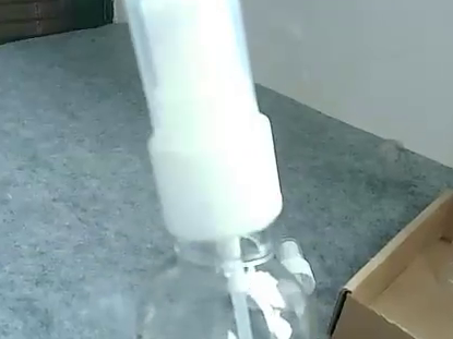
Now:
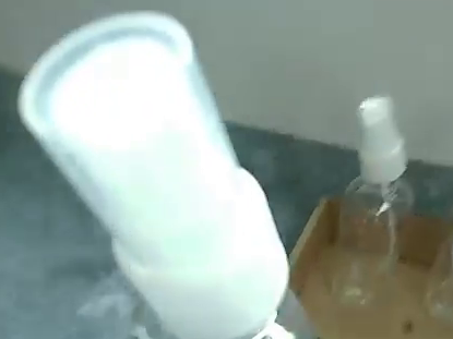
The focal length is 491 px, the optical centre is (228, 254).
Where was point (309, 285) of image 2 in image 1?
[415, 268]
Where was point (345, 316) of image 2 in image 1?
[449, 304]
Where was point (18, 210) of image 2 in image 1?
[144, 138]
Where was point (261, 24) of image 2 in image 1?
[426, 32]
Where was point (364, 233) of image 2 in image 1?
out of view
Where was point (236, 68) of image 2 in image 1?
[384, 72]
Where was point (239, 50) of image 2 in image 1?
[394, 55]
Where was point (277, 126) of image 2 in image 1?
[406, 138]
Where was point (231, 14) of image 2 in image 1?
[399, 18]
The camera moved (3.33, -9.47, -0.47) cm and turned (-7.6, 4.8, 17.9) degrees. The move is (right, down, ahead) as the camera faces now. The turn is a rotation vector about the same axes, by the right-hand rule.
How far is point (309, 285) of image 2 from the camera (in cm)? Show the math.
Same point in image 1: (415, 268)
Lens distortion: small
With the camera's turn undone = (415, 268) rotated by (7.6, -4.8, -17.9) degrees = (357, 153)
Parallax in y = 153 - 285 = -132 px
Pixels from centre = 153 - 254 = -101 px
Depth = (focal length * move down - pixels from centre * move ahead) / parallax = (491 * (-9.47) - (-101) * (-0.47)) / (-132) = (-4649.77 - 47.47) / (-132) = -4697.24 / (-132) = 35.6 cm
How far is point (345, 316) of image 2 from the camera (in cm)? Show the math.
Same point in image 1: (449, 304)
Lens distortion: small
With the camera's turn undone = (449, 304) rotated by (7.6, -4.8, -17.9) degrees = (397, 177)
Parallax in y = 177 - 316 = -139 px
Pixels from centre = 177 - 254 = -77 px
Depth = (focal length * move down - pixels from centre * move ahead) / parallax = (491 * (-9.47) - (-77) * (-0.47)) / (-139) = (-4649.77 - 36.19) / (-139) = -4685.96 / (-139) = 33.7 cm
